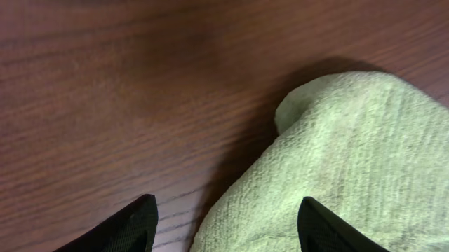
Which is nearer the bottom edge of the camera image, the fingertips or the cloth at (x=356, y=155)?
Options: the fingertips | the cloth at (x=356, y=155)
the fingertips

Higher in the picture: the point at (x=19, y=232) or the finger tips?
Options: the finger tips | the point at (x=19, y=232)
the finger tips

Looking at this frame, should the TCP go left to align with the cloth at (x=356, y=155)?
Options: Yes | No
No

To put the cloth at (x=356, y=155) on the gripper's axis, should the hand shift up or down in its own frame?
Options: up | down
down

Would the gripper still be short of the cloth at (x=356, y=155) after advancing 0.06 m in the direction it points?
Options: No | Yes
Yes

